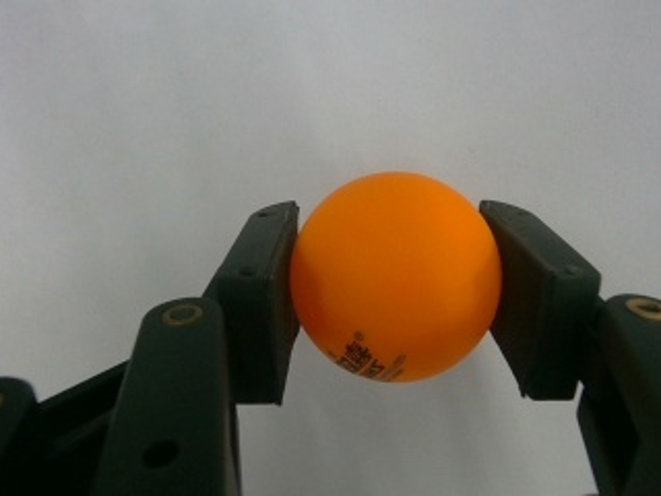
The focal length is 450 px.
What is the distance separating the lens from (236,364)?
0.261 feet

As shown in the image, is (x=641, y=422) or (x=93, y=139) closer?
(x=641, y=422)

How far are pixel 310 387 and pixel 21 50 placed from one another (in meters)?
0.145

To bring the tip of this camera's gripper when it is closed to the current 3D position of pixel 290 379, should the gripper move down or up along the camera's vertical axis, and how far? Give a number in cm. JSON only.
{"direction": "down", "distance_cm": 3.4}

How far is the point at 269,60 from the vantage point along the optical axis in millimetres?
145

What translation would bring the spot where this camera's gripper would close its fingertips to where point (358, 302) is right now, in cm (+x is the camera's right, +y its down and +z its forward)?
(-1.0, 0.3, -3.1)

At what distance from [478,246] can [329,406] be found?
0.078m

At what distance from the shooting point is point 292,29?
0.145m

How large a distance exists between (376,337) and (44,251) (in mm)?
122

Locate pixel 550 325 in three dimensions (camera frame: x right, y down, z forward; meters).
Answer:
(0.037, 0.013, 0.074)

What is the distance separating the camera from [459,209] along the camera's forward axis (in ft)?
0.282

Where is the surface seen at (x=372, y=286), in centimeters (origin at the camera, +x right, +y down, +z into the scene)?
(0.8, 0.7, 8.0)

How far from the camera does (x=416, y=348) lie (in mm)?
81

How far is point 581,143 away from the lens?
0.135 m

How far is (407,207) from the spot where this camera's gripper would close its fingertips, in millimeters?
32

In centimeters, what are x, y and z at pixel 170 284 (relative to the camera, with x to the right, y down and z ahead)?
(-5.0, 1.1, 14.4)

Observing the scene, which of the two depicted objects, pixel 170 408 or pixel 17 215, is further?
pixel 17 215

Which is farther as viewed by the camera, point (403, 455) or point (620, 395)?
point (403, 455)

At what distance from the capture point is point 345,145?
141 mm

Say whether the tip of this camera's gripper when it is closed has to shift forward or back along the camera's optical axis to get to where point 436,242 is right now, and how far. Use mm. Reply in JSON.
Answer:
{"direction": "back", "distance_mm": 31}

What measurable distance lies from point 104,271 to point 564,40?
163 millimetres

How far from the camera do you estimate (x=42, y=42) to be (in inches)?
5.99

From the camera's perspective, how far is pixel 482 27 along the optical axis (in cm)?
13.9

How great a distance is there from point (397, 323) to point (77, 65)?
0.456 ft

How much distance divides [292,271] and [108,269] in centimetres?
8.5
